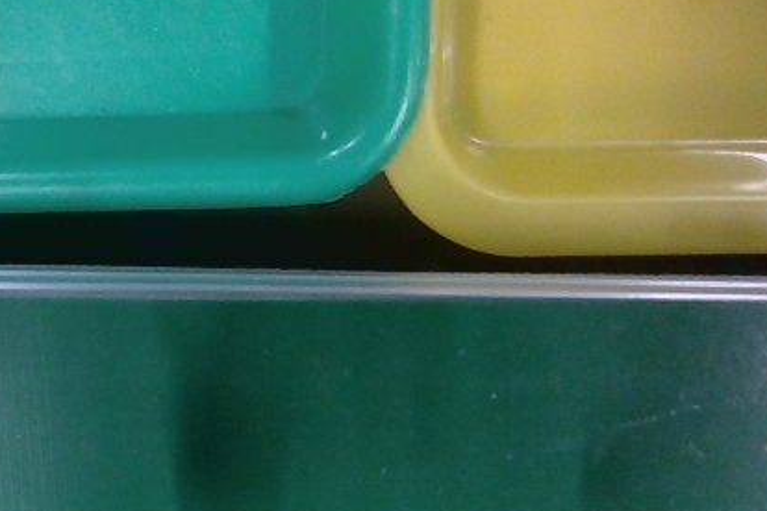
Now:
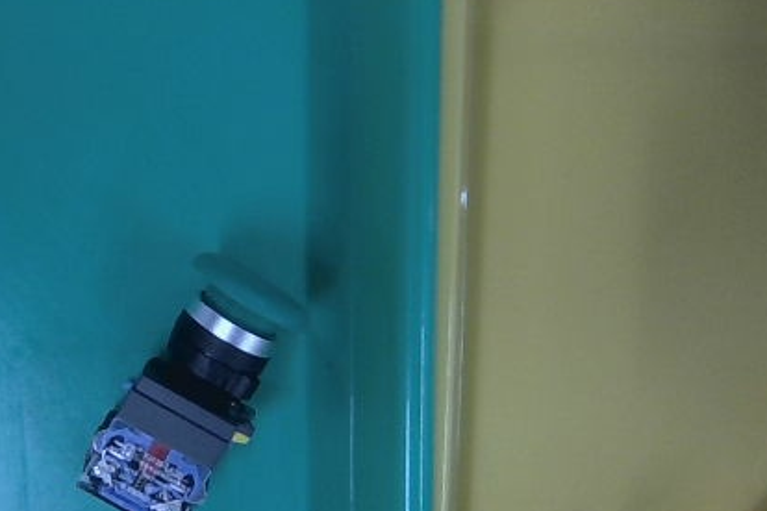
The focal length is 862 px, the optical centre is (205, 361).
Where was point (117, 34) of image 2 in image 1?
out of view
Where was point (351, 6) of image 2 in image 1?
out of view
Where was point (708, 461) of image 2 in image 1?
out of view
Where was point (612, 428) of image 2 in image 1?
out of view
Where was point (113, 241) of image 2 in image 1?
out of view
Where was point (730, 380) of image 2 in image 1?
out of view
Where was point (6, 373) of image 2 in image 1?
out of view
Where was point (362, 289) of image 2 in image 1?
out of view
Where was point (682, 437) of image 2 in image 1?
out of view
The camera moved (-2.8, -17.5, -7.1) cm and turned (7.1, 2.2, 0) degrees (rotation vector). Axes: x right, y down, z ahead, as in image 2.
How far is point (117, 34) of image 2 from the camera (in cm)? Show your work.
Match in image 1: out of view, so can't triangulate
Depth by eye ≈ 25.7 cm
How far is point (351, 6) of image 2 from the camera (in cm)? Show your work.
Match in image 1: out of view, so can't triangulate
Depth by eye ≈ 25.3 cm
